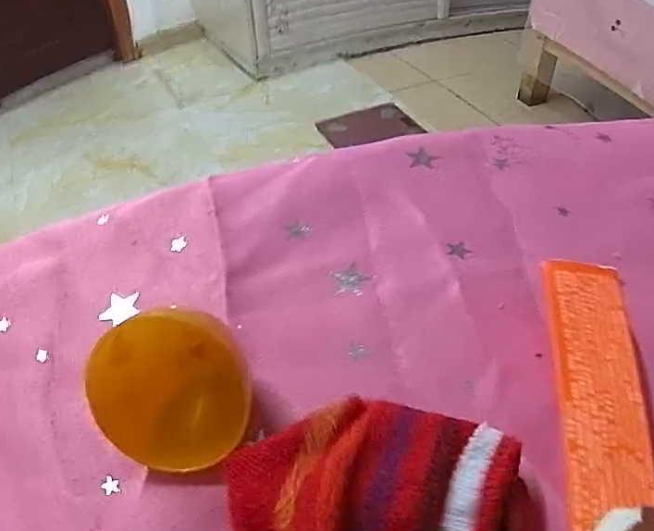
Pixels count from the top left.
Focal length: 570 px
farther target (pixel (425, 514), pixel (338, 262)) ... pixel (338, 262)
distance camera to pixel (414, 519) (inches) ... 4.1
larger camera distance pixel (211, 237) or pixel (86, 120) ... pixel (86, 120)
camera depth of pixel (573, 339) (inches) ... 5.3
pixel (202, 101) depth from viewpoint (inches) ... 72.4
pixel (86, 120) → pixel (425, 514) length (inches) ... 80.1
